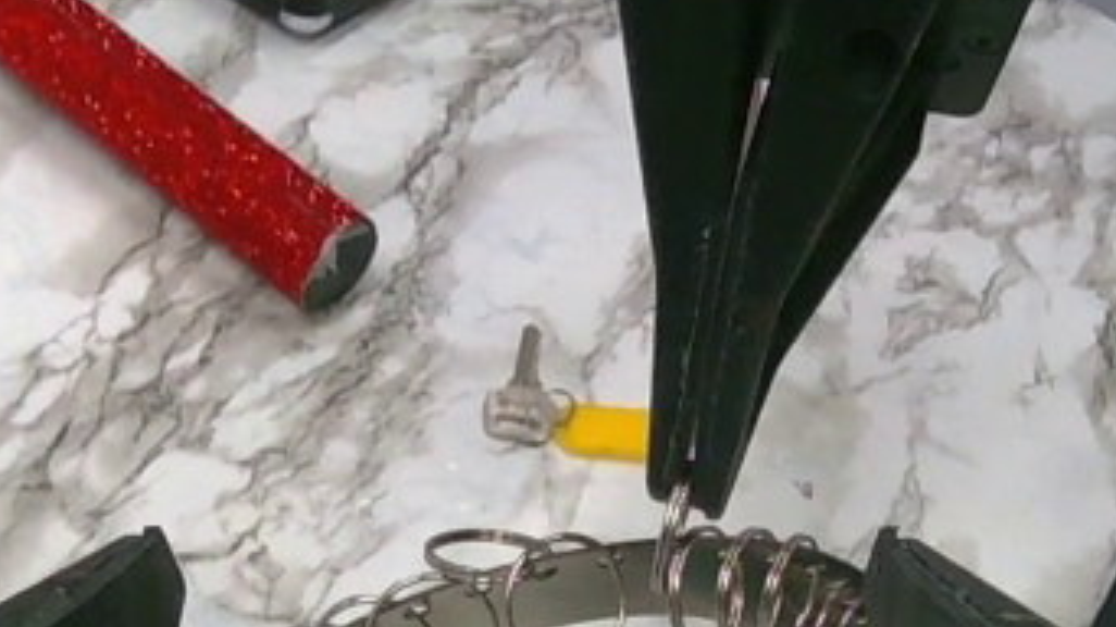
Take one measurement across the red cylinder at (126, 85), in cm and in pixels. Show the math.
Physical size ≈ 3.9 cm
Opposite edges: (85, 135), (154, 52)
Size in pixels = √((154 − 85)² + (135 − 52)²) = 108 px
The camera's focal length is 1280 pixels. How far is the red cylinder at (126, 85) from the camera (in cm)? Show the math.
Distance = focal length × physical size / size in pixels = 1280 × 3.9 / 108 = 46.2 cm
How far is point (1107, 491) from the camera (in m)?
0.488
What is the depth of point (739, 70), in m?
0.170
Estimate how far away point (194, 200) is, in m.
0.445
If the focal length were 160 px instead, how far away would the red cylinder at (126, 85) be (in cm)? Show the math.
Distance = focal length × physical size / size in pixels = 160 × 3.9 / 108 = 5.8 cm
